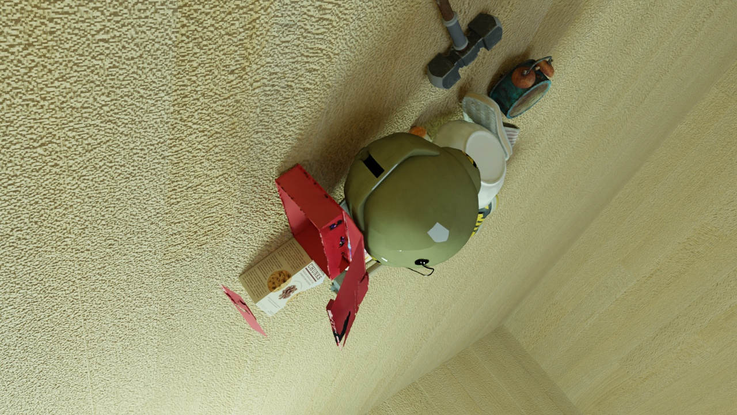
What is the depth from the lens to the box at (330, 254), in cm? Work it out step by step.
Opposite edges: (283, 174), (347, 338)
Physical size across the view ~ 29.7 cm
Apparent size = sqrt((347 - 283)**2 + (338 - 174)**2) = 176 px
Focal length ~ 530 px
Depth = focal length * physical size / apparent size = 530 * 29.7 / 176 = 89.4 cm
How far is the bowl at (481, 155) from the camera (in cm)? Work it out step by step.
Opposite edges: (444, 123), (495, 196)
Physical size across the view ~ 17.8 cm
Apparent size = sqrt((495 - 444)**2 + (196 - 123)**2) = 89 px
Depth = focal length * physical size / apparent size = 530 * 17.8 / 89 = 106.0 cm
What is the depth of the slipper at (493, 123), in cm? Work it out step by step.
Opposite edges: (465, 94), (514, 144)
Physical size across the view ~ 14.9 cm
Apparent size = sqrt((514 - 465)**2 + (144 - 94)**2) = 70 px
Depth = focal length * physical size / apparent size = 530 * 14.9 / 70 = 112.8 cm
